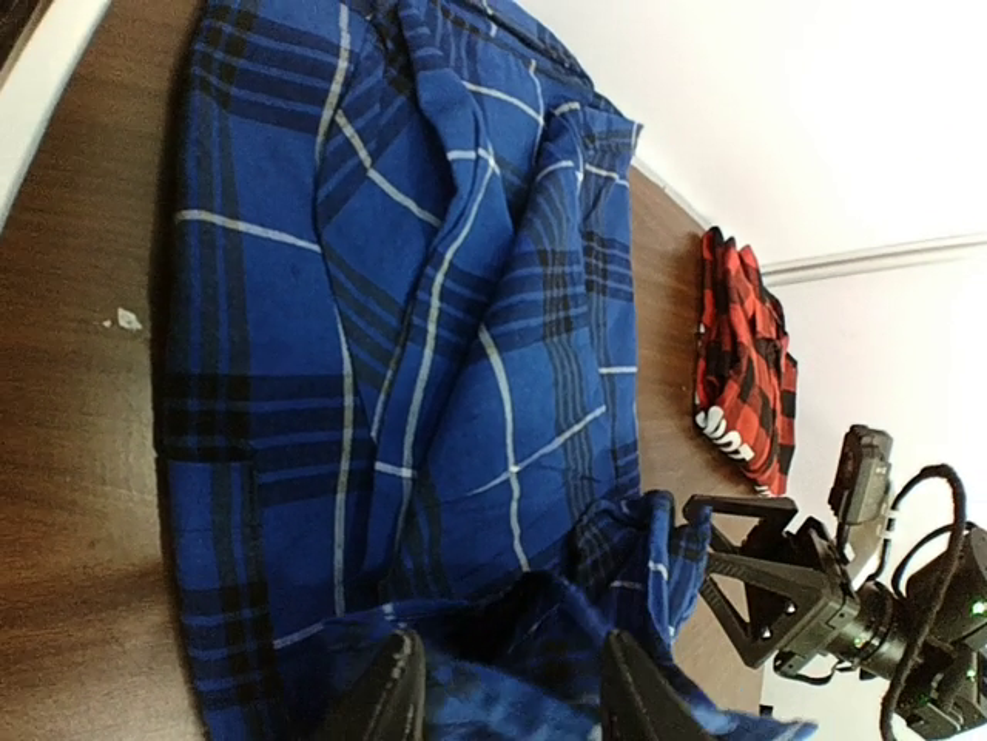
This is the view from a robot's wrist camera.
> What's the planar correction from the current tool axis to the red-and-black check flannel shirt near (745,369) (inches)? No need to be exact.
Go 8 inches right and 3 inches down.
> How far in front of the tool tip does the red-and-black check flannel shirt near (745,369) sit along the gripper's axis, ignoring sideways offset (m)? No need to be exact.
About 0.32 metres.
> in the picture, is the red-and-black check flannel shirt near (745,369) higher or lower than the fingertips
In the picture, the red-and-black check flannel shirt near (745,369) appears higher than the fingertips.
